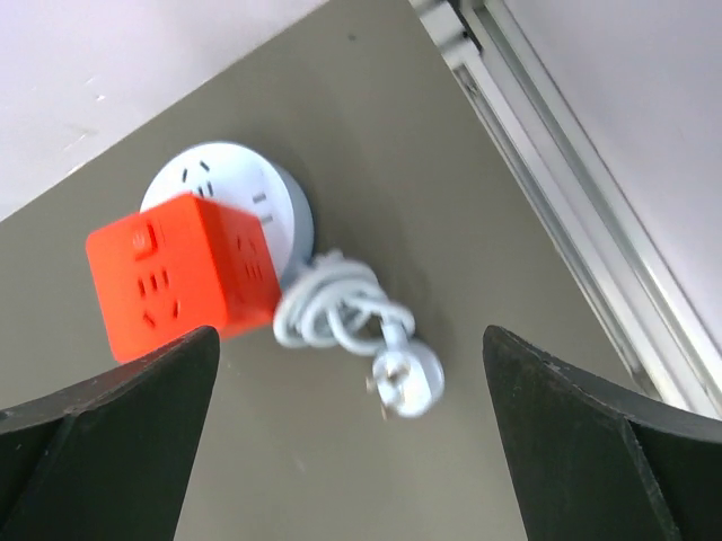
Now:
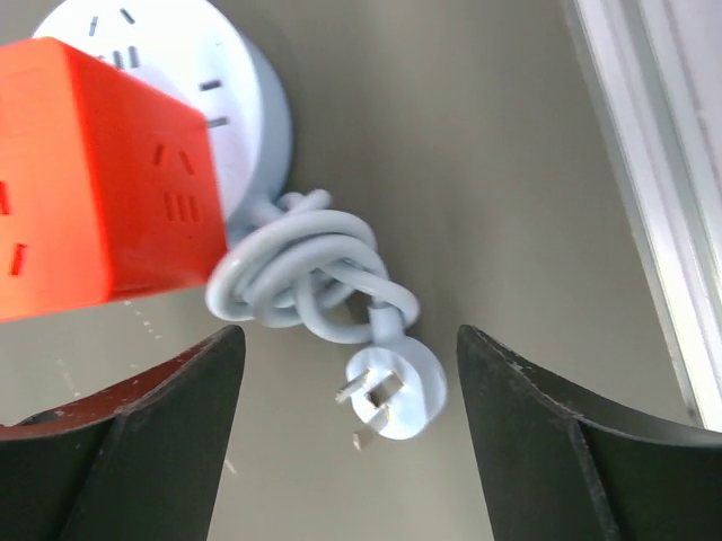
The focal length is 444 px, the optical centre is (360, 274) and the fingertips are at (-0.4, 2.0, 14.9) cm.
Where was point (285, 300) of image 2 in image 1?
[324, 326]
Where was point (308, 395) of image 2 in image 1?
[345, 399]
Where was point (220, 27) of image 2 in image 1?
[260, 162]
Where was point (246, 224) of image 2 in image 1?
[291, 280]
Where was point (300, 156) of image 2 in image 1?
[320, 233]
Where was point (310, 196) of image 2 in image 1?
[330, 255]
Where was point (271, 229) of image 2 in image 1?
[308, 277]
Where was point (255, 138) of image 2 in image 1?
[290, 225]
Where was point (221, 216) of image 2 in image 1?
[275, 275]
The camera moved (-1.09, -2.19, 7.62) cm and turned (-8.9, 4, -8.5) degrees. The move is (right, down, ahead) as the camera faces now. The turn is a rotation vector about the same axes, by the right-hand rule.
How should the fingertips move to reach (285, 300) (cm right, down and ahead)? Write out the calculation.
Same point in image 1: (324, 326)
Lens distortion: small
With the camera's turn undone = (324, 326) rotated by (8.9, -4, 8.5) degrees = (291, 249)
Parallax in y = 249 − 300 = -51 px
Pixels from centre = 249 − 274 = -25 px
Depth = (focal length × move down − pixels from centre × move ahead) / parallax = (444 × (-2.19) − (-25) × 7.62) / (-51) = (-972.36 − (-190.5)) / (-51) = -781.86 / (-51) = 15.3 cm
Right of the camera = (x − centre x) × depth / focal length = (285 − 360) × 15.3 / 444 = -2.6 cm
Down from the camera = (y − centre y) × depth / focal length = (300 − 274) × 15.3 / 444 = 0.9 cm
Offset = (right, down, depth) − fingertips = (-2.6, 0.9, 15.3) − (-0.4, 2.0, 14.9) = (-2.2, -1.1, 0.4) cm
Between the fingers? maybe
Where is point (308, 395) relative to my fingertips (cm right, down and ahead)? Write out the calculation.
Same point in image 1: (345, 399)
Lens distortion: small
With the camera's turn undone = (345, 399) rotated by (8.9, -4, 8.5) degrees = (302, 322)
Parallax in y = 322 − 395 = -73 px
Pixels from centre = 322 − 274 = 48 px
Depth = (focal length × move down − pixels from centre × move ahead) / parallax = (444 × (-2.19) − 48 × 7.62) / (-73) = (-972.36 − 365.76) / (-73) = -1338.12 / (-73) = 18.3 cm
Right of the camera = (x − centre x) × depth / focal length = (308 − 360) × 18.3 / 444 = -2.1 cm
Down from the camera = (y − centre y) × depth / focal length = (395 − 274) × 18.3 / 444 = 5.0 cm
Offset = (right, down, depth) − fingertips = (-2.1, 5.0, 18.3) − (-0.4, 2.0, 14.9) = (-1.7, 3.0, 3.4) cm
Between the fingers? no
